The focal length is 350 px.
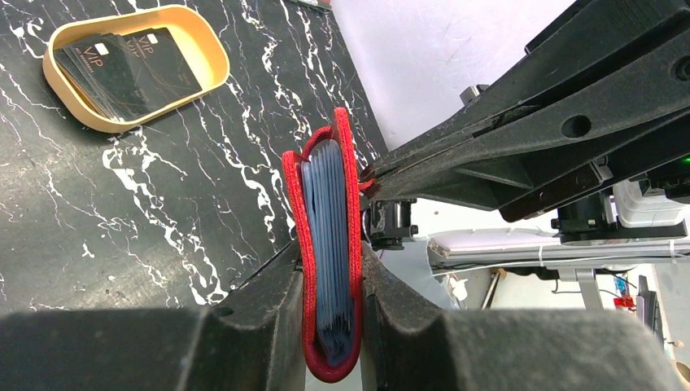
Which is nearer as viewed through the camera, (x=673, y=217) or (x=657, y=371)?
(x=657, y=371)

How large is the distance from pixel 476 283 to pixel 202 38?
3.127m

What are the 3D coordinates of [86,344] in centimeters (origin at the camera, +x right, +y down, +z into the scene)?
(-2.2, 1.3, 3.1)

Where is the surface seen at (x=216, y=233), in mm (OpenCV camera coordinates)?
(-156, 44, 450)

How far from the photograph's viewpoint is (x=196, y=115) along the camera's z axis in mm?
454

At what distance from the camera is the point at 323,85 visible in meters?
0.663

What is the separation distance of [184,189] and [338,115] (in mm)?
368

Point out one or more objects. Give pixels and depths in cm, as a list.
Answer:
- card holder [333, 245]: 10.4 cm
- gold oval tray [207, 69]: 46.1 cm

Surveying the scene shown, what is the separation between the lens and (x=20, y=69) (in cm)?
32.4

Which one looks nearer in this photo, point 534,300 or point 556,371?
point 556,371

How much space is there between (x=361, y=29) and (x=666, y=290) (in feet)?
11.842

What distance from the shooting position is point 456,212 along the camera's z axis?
1.692 ft

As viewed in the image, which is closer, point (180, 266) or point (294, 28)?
point (180, 266)

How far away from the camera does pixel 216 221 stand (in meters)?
0.452

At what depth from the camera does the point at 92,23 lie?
34.0cm

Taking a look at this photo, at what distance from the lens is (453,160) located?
138 mm

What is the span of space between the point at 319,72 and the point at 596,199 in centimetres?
48.8

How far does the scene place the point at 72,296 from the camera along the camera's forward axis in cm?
32.7
